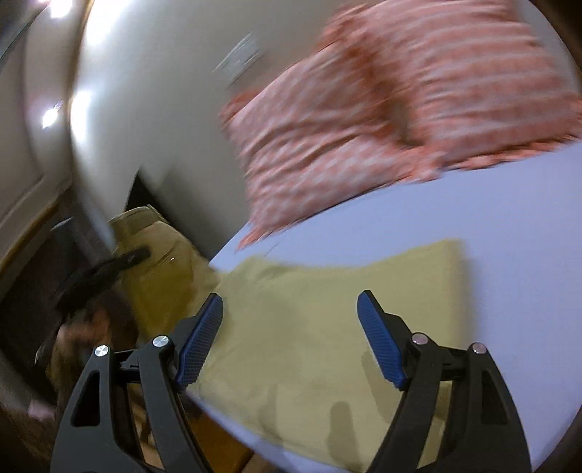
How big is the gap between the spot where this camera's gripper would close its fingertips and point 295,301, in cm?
16.1

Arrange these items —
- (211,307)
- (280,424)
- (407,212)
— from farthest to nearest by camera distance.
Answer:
(407,212), (280,424), (211,307)

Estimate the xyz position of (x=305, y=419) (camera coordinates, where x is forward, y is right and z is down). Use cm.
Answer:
(14.0, 1.2, 15.1)

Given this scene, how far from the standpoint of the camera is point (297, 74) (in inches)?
16.77

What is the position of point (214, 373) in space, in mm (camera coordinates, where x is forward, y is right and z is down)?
(248, -103, 183)

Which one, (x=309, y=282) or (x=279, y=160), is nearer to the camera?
(x=309, y=282)

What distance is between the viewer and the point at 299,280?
314 millimetres

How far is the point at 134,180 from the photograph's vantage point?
0.90 meters

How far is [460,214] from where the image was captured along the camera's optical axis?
0.21 metres

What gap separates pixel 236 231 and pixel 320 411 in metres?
0.95

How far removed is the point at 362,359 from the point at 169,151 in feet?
3.65

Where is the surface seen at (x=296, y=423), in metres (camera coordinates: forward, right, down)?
(0.139, 0.005, 0.156)

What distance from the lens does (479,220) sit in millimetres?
187

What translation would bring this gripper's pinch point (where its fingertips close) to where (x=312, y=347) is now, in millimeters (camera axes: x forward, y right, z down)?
(76, 20, 75)

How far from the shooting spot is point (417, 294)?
178 mm

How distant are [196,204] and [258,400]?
103.4 centimetres

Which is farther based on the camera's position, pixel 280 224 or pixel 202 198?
pixel 202 198

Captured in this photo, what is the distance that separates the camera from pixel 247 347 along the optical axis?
0.26 m

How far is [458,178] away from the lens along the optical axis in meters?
0.27

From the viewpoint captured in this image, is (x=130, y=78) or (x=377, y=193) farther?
(x=130, y=78)

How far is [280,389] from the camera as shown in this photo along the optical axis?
0.18 meters

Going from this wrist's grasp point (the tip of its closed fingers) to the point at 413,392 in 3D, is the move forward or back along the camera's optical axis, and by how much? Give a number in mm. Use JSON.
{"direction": "back", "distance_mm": 82}

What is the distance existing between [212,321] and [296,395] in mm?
130

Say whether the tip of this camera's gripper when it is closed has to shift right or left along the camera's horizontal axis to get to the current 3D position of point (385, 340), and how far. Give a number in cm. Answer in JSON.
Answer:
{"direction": "right", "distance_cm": 3.7}

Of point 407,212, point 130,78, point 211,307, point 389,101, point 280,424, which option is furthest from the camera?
point 130,78

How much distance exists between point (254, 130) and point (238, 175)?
277mm

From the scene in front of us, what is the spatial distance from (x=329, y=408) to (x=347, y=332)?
7.7cm
